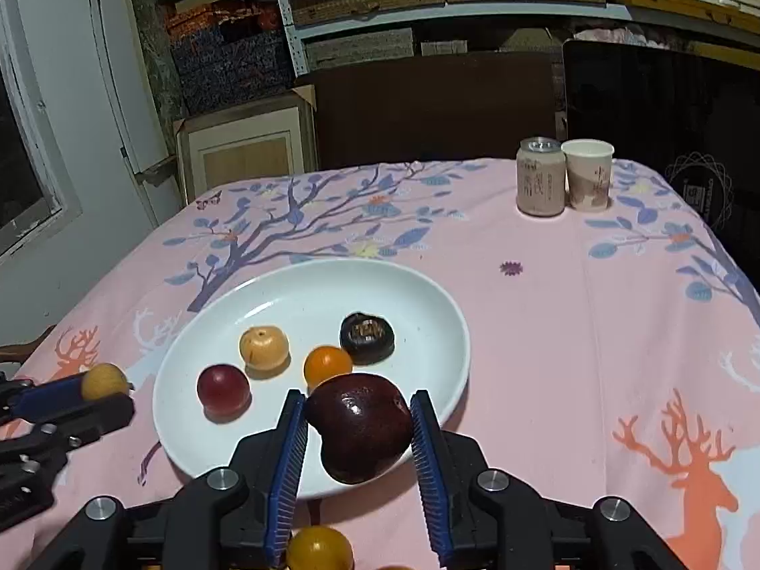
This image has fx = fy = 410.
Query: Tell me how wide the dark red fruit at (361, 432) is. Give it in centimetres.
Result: Looks like 2.6 centimetres.
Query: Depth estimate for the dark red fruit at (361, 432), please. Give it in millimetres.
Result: Approximately 108 millimetres.
